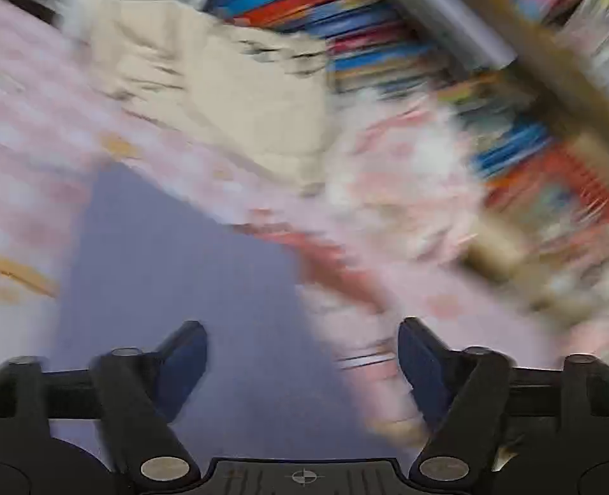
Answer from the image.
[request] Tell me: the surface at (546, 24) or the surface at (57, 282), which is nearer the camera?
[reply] the surface at (57, 282)
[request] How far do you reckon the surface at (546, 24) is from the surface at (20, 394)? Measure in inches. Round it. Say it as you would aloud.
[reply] twenty-seven inches
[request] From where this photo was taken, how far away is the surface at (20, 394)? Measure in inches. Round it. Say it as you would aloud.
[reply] three inches
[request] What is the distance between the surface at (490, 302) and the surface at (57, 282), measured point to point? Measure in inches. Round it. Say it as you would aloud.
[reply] twenty-two inches
